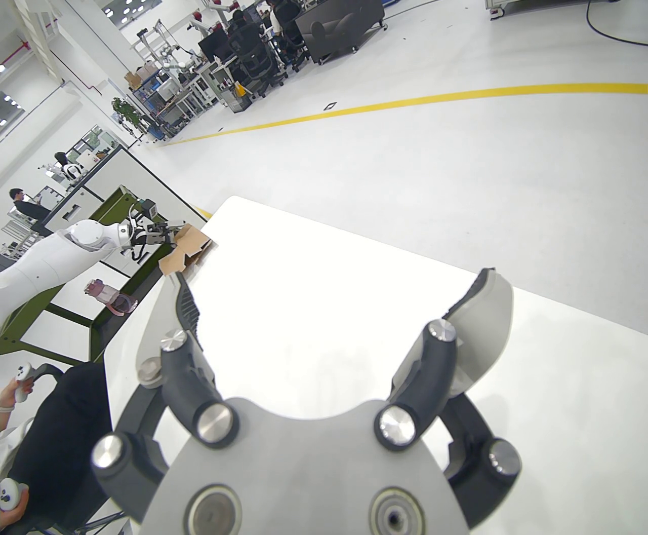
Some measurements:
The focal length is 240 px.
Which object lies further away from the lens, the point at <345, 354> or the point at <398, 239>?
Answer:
My answer is the point at <398, 239>.
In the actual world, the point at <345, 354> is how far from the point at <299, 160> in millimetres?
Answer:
About 1949 millimetres, straight-line.
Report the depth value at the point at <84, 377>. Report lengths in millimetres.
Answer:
It's 593 millimetres away.
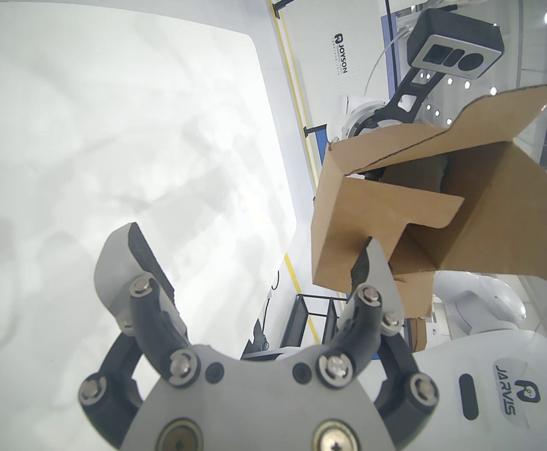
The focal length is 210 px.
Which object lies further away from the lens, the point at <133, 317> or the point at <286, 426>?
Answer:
My answer is the point at <133, 317>.
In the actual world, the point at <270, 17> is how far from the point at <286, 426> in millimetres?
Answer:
About 3106 millimetres, straight-line.
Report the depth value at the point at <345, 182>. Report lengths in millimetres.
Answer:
It's 105 millimetres away.
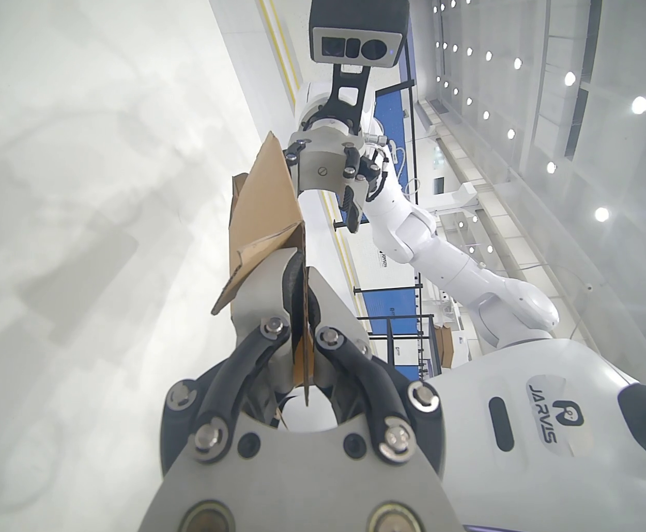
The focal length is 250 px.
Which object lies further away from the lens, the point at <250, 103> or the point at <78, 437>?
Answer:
My answer is the point at <250, 103>.
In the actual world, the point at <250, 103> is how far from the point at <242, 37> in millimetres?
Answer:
About 490 millimetres, straight-line.
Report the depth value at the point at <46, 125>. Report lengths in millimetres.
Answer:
It's 183 millimetres away.
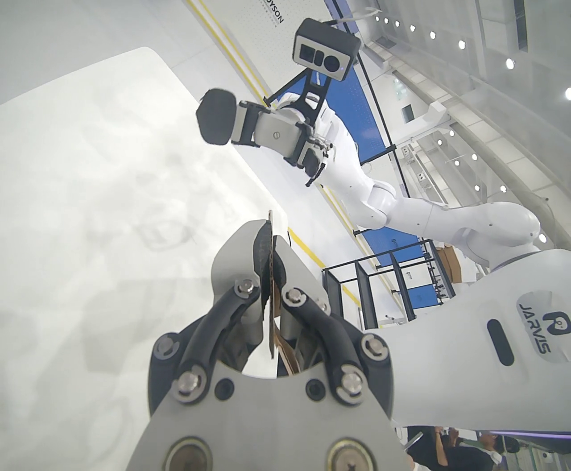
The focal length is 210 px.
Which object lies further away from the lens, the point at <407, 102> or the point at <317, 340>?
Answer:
My answer is the point at <407, 102>.
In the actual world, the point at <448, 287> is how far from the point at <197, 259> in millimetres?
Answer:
About 1876 millimetres, straight-line.
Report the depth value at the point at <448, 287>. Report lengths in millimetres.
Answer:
It's 1537 millimetres away.
